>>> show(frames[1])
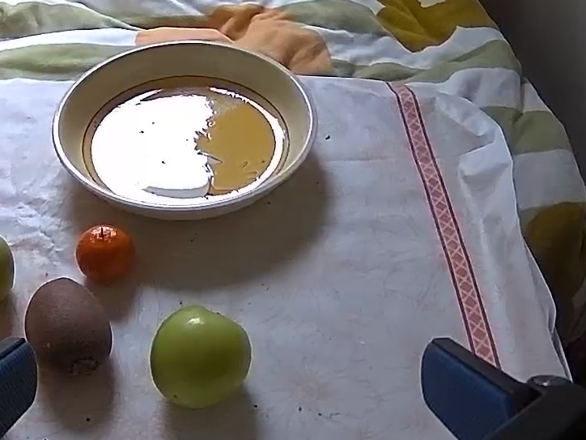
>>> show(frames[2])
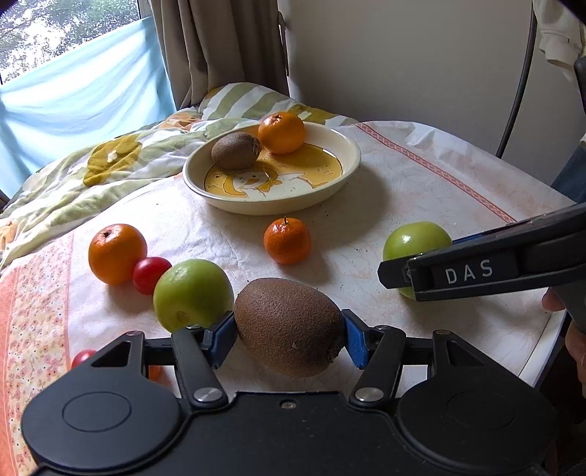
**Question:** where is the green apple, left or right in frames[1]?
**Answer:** Left.

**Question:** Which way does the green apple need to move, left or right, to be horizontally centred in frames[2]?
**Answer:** Left.

